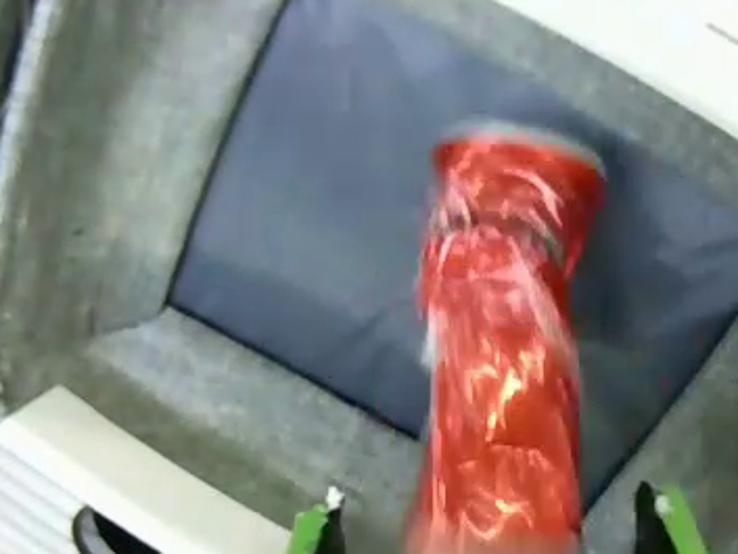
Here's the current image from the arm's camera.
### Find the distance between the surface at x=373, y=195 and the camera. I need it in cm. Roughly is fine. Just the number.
30

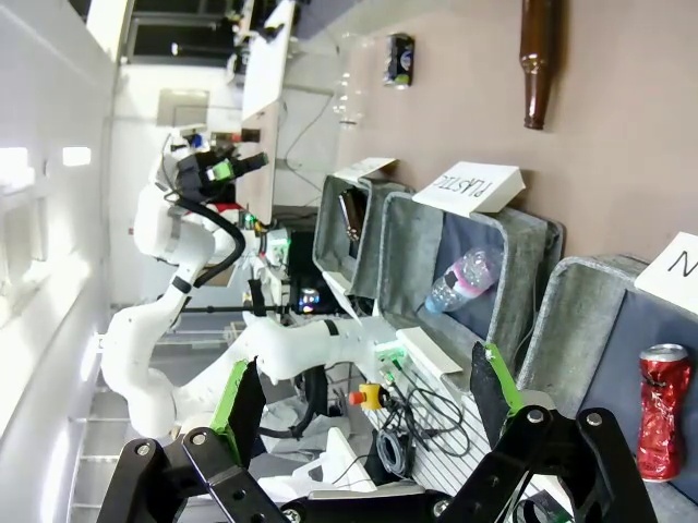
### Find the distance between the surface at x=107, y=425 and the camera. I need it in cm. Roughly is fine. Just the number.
320

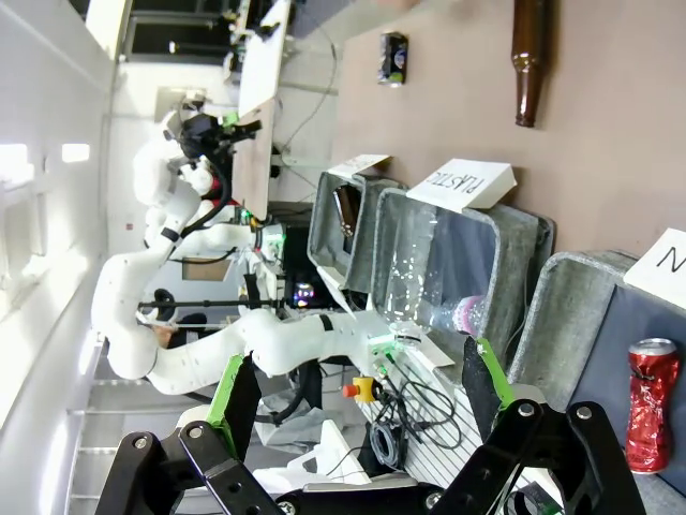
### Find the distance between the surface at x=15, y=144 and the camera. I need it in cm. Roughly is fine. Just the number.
204

